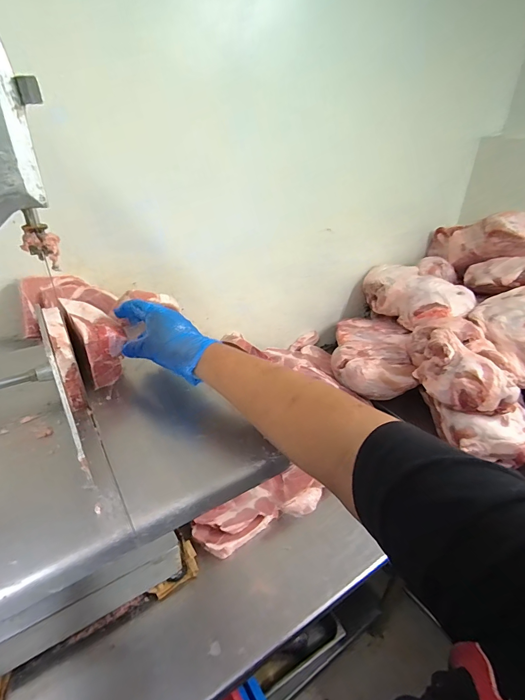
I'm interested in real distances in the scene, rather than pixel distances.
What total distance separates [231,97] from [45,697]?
44.65 inches

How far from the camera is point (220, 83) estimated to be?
2.626ft

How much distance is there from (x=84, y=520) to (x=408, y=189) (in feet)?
4.40

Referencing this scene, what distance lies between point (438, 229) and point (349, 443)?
1.32 m

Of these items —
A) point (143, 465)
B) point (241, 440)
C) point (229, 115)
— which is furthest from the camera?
point (229, 115)

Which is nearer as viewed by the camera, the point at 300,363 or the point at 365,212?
the point at 300,363

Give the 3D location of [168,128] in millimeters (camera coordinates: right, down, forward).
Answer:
(-202, -479, 797)

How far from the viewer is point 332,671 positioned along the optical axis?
1080mm

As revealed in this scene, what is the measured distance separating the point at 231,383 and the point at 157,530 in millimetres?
170

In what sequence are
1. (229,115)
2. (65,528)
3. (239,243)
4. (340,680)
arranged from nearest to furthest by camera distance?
(65,528) → (229,115) → (239,243) → (340,680)

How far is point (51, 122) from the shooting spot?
0.68 metres

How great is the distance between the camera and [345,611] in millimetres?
1086

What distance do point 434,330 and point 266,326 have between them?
45.5cm

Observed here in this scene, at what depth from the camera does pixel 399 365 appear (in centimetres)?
95.7

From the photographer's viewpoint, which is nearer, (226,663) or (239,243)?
(226,663)

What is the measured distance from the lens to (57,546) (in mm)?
338

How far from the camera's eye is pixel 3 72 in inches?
10.93

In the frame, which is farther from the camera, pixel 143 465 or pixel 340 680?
pixel 340 680

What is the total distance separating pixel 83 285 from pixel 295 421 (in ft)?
1.84

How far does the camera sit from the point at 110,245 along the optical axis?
2.561ft

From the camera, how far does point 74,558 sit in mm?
333

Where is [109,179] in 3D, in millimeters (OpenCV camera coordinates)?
(-312, -346, 749)

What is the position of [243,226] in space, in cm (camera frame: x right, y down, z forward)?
(-4.8, -32.3, 95.5)
